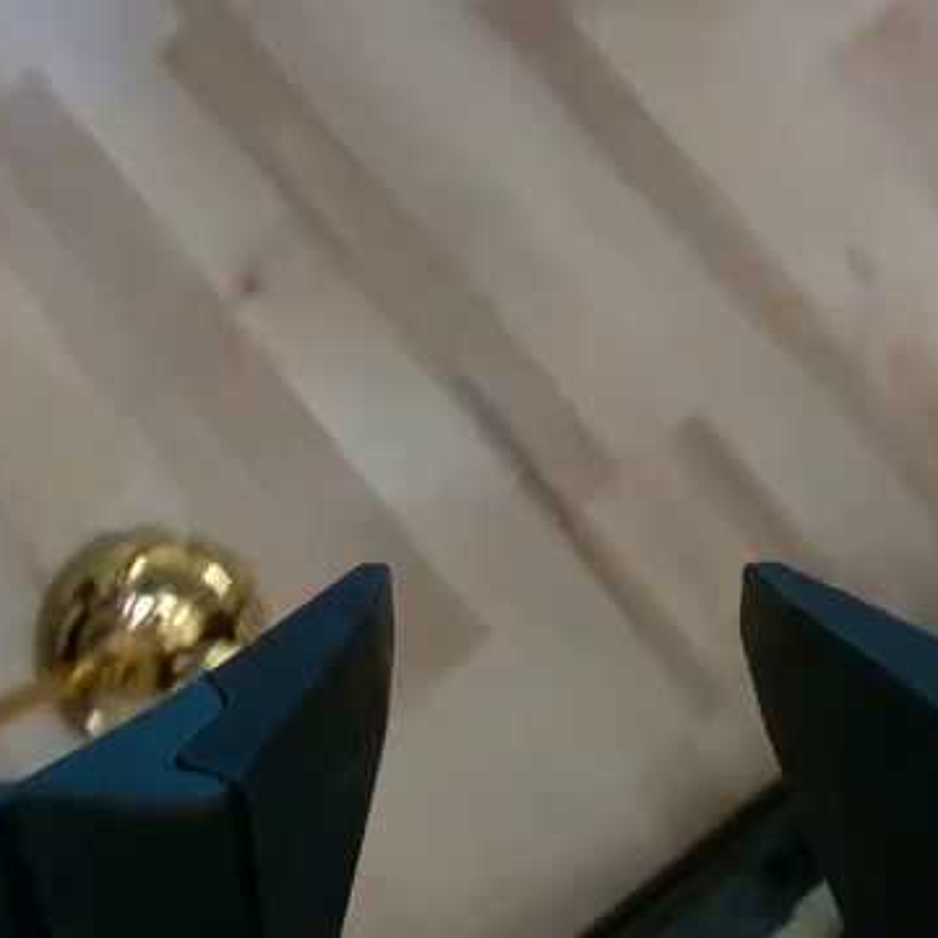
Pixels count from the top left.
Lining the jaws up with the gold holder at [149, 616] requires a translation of 0.11 metres to the left and 0.07 metres down.
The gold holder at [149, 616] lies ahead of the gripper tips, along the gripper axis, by 0.11 metres.
